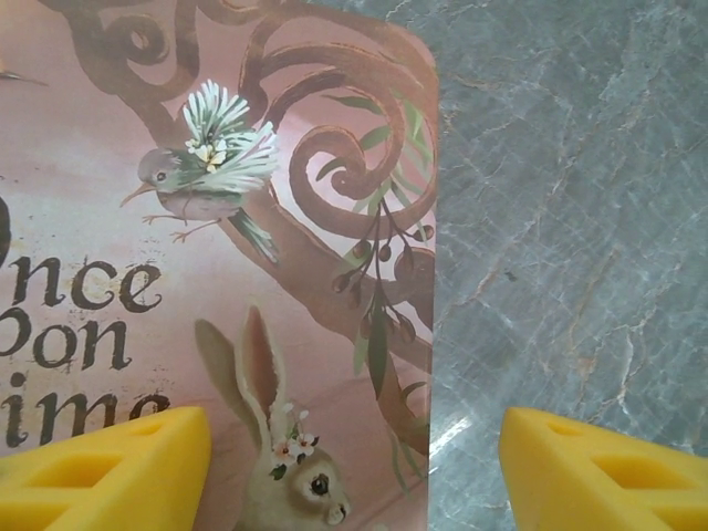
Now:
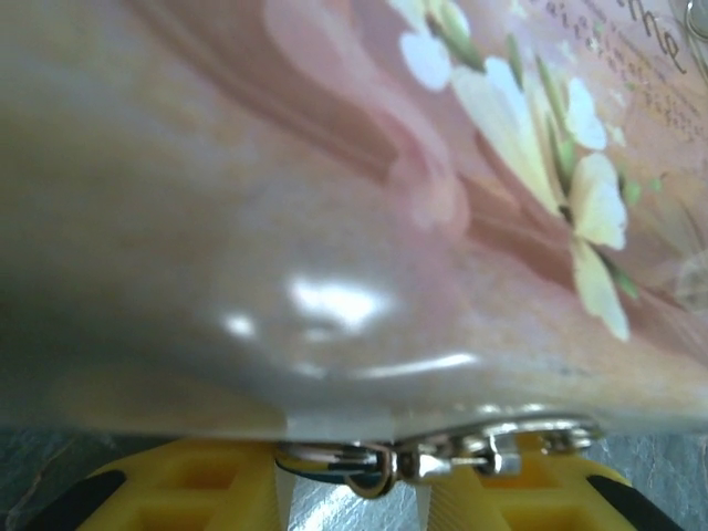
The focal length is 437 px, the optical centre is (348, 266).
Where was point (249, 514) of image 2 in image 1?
on the gripper
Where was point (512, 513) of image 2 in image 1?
on the gripper
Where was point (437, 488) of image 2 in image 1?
on the gripper
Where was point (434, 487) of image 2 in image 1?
on the gripper
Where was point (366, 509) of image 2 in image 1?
out of view
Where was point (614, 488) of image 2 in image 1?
on the gripper
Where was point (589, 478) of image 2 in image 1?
on the gripper
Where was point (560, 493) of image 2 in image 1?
on the gripper
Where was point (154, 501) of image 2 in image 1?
on the gripper
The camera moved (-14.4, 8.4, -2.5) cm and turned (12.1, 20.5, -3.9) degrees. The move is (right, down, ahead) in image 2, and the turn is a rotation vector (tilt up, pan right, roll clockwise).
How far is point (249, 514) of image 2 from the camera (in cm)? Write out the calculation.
In image 1: it moves with the camera, so can't triangulate
Estimated depth: about 5.6 cm
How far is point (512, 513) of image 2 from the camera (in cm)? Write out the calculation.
In image 1: it moves with the camera, so can't triangulate
Estimated depth: about 5.8 cm
